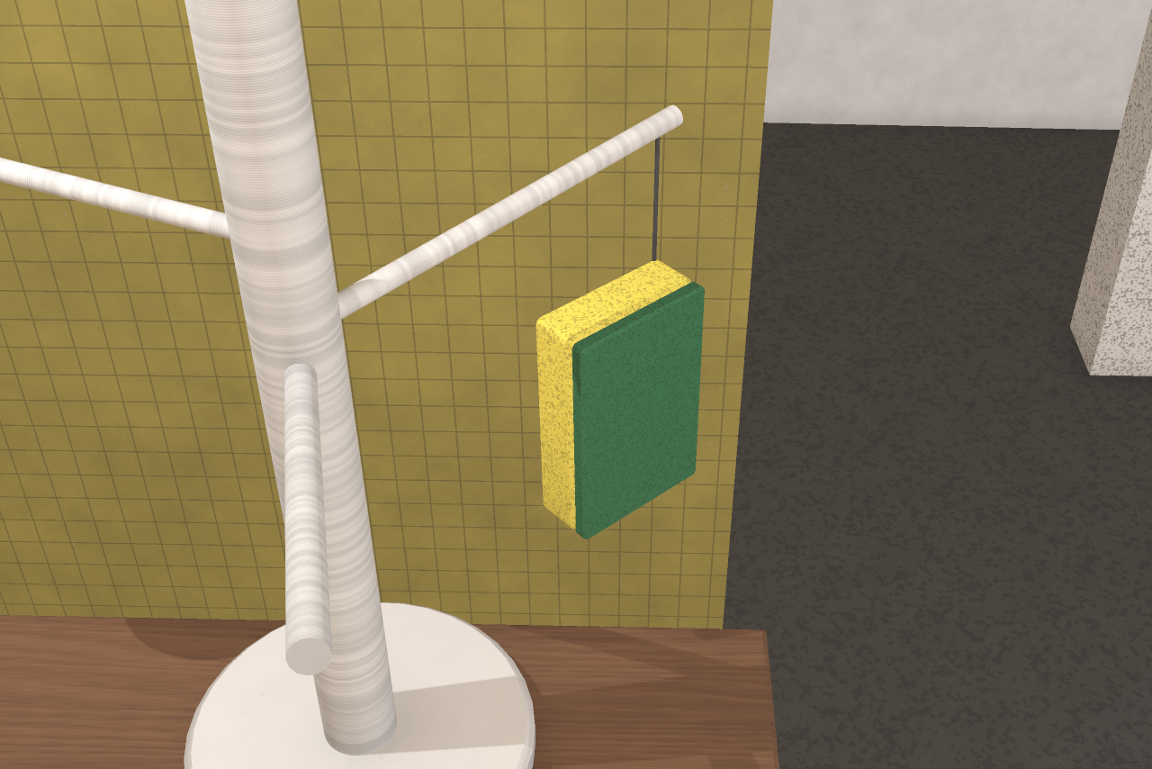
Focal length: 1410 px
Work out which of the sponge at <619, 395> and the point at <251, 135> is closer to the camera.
point at <251, 135>
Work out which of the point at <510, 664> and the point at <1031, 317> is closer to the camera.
point at <510, 664>
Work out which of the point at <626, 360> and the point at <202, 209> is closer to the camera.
point at <202, 209>
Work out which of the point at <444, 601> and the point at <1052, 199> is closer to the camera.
point at <444, 601>
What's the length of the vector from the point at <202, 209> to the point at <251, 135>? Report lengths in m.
0.046
